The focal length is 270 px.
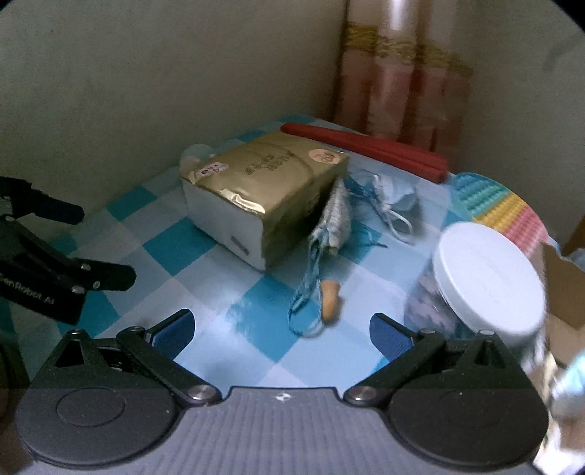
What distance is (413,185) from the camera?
342 millimetres

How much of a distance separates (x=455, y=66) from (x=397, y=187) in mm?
570

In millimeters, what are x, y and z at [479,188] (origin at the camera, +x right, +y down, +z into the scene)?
(311, -98, 340)

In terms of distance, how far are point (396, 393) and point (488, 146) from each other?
1.132 meters

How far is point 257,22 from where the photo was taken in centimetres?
30.3

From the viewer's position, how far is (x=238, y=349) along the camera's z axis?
0.175 m

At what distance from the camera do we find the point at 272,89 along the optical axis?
16.48 inches

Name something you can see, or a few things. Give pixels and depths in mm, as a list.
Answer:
- gold tissue pack (271,183): 206 mm
- limp bluish knitted pouch (335,219): 222 mm

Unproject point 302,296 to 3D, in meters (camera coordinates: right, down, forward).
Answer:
(0.014, 0.035, 0.205)

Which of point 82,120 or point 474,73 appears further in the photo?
point 474,73

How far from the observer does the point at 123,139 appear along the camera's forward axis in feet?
0.857

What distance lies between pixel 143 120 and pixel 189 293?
224 mm

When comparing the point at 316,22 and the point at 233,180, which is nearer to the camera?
the point at 233,180

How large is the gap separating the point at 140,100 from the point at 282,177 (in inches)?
8.18

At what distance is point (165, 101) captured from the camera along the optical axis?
0.279 meters

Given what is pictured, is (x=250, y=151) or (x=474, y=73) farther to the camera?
(x=474, y=73)

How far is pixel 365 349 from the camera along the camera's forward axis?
0.179m

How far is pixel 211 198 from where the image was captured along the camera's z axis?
205mm
